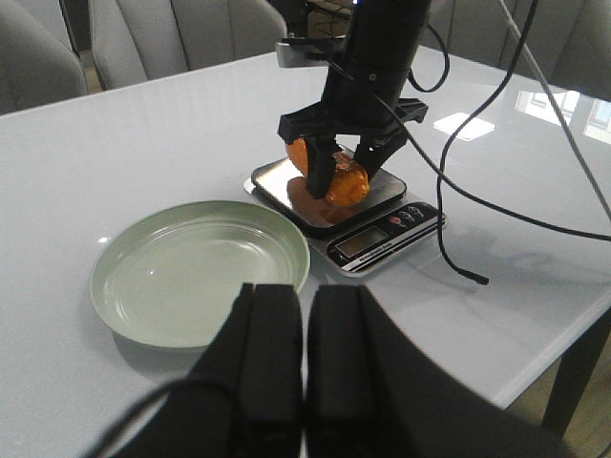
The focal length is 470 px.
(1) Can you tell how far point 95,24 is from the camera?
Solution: 1.043 m
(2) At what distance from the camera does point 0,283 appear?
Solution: 0.455 m
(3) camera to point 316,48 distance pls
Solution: 0.429 m
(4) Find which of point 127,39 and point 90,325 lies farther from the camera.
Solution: point 127,39
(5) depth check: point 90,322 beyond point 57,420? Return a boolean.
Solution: true
